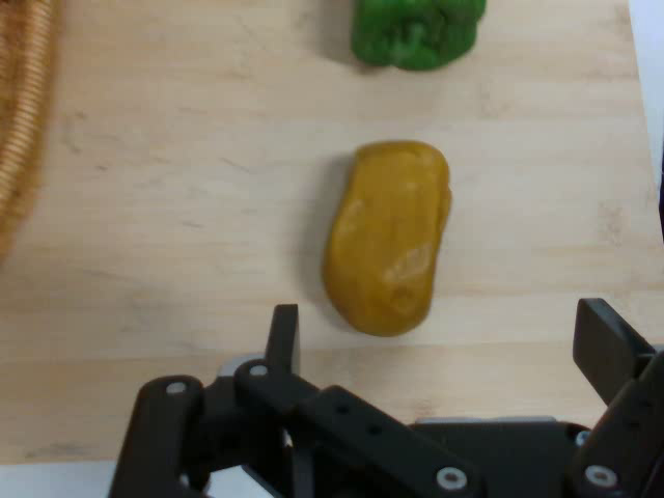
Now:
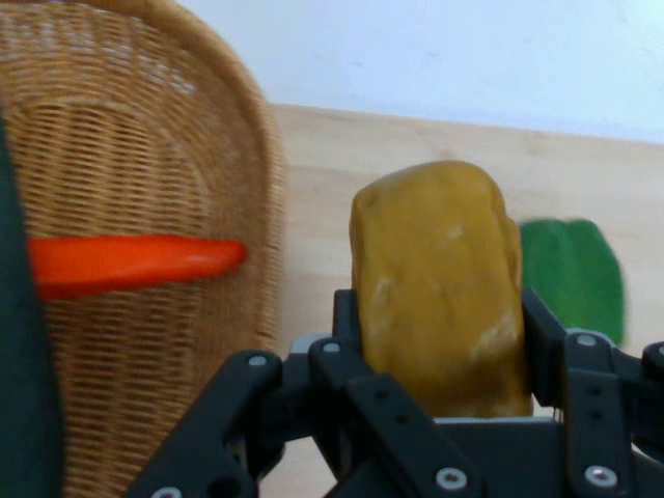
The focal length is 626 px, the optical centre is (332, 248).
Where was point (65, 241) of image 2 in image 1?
out of view
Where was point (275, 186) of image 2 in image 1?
out of view
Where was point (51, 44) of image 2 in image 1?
out of view
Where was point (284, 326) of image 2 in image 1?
[105, 37]
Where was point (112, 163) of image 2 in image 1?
out of view
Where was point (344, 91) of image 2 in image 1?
out of view
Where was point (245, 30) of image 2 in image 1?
out of view
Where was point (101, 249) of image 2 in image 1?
out of view
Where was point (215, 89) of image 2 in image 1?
out of view
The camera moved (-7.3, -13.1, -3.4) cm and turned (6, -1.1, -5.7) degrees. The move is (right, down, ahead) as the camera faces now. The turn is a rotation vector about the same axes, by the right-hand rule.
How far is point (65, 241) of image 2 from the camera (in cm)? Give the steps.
Match in image 1: out of view, so can't triangulate
Depth ≈ 34.6 cm
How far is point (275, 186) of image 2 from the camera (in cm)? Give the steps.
Match in image 1: out of view, so can't triangulate
Depth ≈ 33.5 cm
